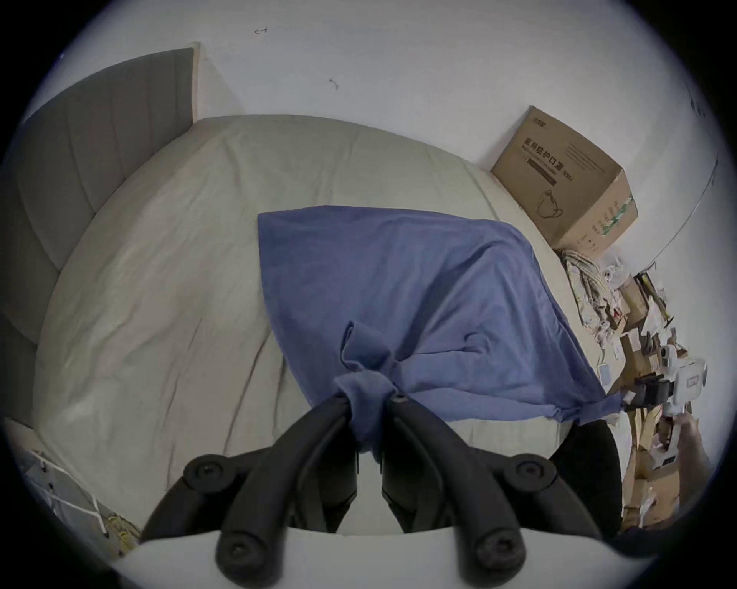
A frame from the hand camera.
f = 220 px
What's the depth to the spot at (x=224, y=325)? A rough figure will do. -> 21 cm.
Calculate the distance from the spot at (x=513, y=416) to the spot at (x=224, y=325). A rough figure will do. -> 39 cm.
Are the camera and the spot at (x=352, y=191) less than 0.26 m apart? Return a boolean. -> False
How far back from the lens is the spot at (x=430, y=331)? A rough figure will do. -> 27 cm.
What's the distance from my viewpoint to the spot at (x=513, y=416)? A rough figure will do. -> 24 cm.
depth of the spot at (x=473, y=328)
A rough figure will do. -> 29 cm.
